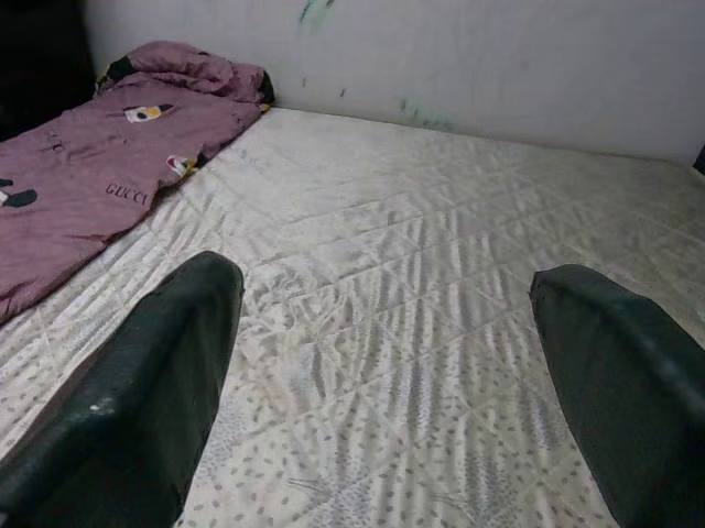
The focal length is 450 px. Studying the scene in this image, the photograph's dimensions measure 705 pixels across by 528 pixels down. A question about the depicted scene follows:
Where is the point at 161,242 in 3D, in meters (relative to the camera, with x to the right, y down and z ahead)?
(-0.321, -0.028, 0.754)

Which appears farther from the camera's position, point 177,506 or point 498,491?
point 498,491

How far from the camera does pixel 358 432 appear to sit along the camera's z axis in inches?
19.48

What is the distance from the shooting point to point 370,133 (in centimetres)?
124.7

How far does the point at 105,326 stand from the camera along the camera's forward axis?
1.949 ft

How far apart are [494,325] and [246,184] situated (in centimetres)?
57.7

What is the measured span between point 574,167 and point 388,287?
0.765 m

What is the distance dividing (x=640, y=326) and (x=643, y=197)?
1.198 metres

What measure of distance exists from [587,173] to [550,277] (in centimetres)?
121.7

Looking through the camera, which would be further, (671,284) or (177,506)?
(671,284)

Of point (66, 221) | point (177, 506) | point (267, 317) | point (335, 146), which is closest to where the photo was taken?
point (177, 506)

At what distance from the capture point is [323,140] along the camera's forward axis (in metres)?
1.172

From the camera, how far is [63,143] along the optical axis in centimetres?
97.2

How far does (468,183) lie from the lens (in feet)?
3.412

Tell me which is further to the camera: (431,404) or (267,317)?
(267,317)

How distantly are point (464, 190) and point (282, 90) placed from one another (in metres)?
0.673

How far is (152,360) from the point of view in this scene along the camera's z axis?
0.202 feet

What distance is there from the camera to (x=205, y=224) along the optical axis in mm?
805

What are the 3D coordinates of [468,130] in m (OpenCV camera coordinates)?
(0.343, -0.380, 1.322)

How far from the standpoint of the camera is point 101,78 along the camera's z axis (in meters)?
1.320

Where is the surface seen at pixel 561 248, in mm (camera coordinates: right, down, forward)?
(397, -21, 851)

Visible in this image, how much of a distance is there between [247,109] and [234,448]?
0.977m

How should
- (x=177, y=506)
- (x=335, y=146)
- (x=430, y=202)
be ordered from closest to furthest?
(x=177, y=506)
(x=430, y=202)
(x=335, y=146)
